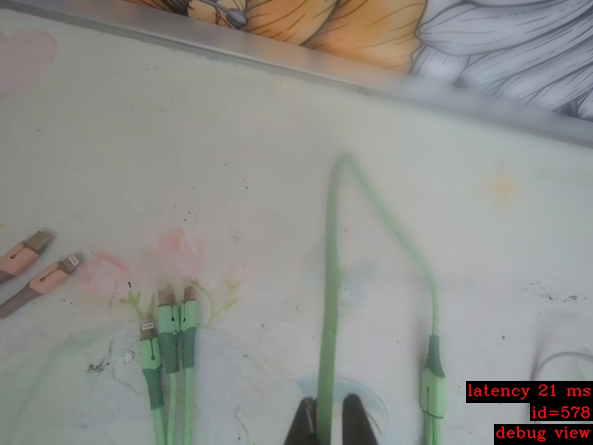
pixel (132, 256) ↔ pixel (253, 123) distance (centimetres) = 10.5
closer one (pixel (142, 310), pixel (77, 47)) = pixel (142, 310)
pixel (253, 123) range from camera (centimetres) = 22.2
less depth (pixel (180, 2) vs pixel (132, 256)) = pixel (132, 256)
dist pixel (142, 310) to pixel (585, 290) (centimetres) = 30.2
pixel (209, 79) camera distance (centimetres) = 22.6
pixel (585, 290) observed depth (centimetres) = 22.4
